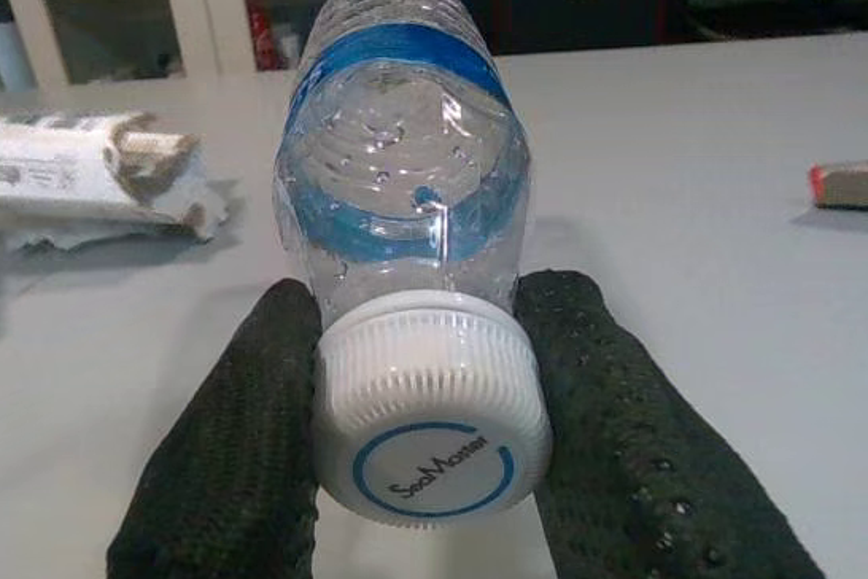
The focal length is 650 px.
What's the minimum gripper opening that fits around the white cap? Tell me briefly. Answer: Probably around 2.6cm.
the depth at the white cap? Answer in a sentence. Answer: The depth is 7.0cm.
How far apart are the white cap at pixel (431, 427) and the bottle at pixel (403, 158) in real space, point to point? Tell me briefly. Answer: 4.9cm
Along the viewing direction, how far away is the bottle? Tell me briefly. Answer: Approximately 10.4cm.
